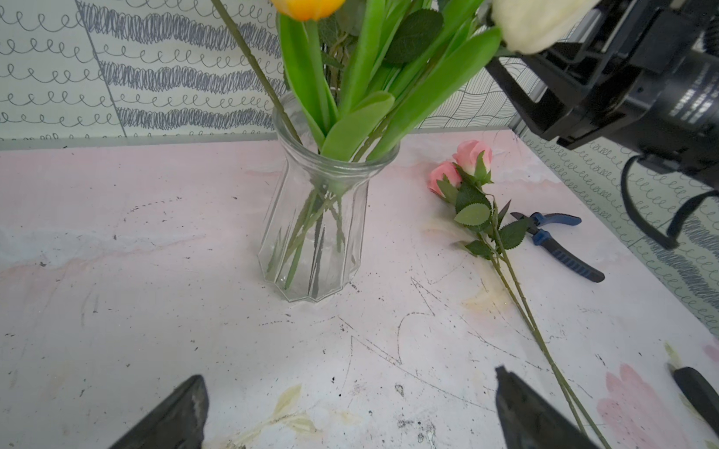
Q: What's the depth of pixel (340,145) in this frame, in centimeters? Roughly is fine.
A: I'd say 17 cm.
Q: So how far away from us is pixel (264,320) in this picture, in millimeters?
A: The camera is 292 mm from pixel (264,320).
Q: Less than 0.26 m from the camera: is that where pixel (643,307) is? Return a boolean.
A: False
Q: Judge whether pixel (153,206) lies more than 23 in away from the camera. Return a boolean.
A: False
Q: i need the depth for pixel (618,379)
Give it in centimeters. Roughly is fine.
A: Somewhere near 37 cm.
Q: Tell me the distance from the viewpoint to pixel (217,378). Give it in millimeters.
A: The depth is 253 mm.
